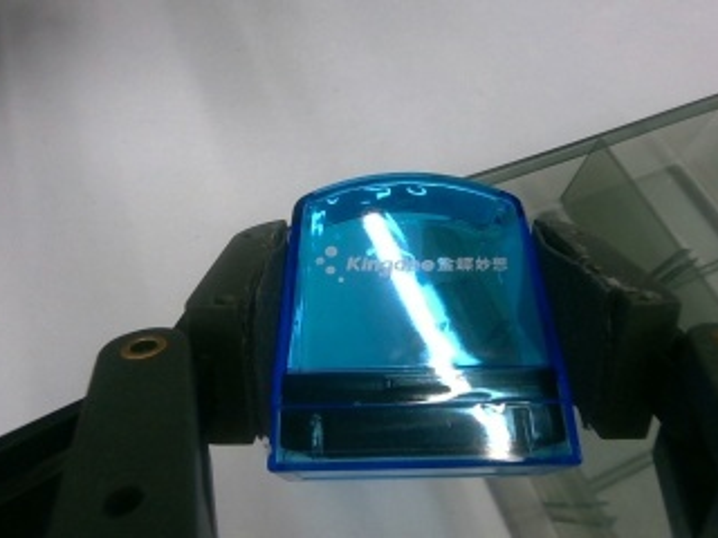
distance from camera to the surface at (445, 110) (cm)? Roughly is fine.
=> About 22 cm
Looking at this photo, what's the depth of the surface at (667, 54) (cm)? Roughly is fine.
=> About 24 cm
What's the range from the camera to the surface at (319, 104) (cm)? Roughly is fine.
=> About 22 cm
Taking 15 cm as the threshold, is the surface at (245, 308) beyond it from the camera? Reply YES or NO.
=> NO
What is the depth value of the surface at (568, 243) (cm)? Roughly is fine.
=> About 9 cm
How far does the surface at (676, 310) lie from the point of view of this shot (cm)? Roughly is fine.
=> About 7 cm
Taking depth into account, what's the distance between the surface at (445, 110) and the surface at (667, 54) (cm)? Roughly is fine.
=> About 12 cm
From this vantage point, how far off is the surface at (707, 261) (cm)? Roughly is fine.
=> About 19 cm
